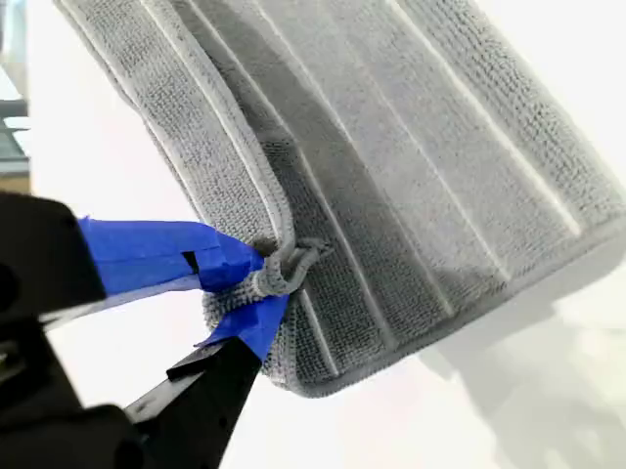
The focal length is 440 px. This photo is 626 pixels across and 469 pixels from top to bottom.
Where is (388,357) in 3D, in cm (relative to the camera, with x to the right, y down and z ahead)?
(2.6, 4.5, 16.1)

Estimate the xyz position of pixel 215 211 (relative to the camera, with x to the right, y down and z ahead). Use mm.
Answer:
(-34, -8, 147)

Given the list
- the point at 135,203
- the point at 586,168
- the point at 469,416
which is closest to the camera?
the point at 586,168

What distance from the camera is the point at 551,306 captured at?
161 millimetres

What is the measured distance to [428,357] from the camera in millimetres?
195

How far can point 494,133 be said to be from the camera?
150 mm

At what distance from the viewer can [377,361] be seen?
0.526ft

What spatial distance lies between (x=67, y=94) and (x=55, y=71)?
3.2cm

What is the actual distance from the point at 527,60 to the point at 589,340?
0.327 ft

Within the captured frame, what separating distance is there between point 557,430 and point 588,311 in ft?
0.171

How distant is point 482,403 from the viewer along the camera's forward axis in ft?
0.610

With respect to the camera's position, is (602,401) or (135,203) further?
(135,203)

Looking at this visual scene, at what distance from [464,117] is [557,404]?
0.113m

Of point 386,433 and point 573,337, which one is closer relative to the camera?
point 573,337

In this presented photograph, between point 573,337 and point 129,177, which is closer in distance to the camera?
point 573,337

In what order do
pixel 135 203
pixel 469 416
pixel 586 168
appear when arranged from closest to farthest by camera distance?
pixel 586 168, pixel 469 416, pixel 135 203

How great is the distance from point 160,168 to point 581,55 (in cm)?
24.6

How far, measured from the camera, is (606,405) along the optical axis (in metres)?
0.158

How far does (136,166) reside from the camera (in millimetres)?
322

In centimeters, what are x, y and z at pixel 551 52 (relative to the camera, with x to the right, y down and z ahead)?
(7.7, -6.0, 14.6)

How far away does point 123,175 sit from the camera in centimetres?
33.8

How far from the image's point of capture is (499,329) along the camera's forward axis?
0.571 feet

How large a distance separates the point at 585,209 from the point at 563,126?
0.028 metres
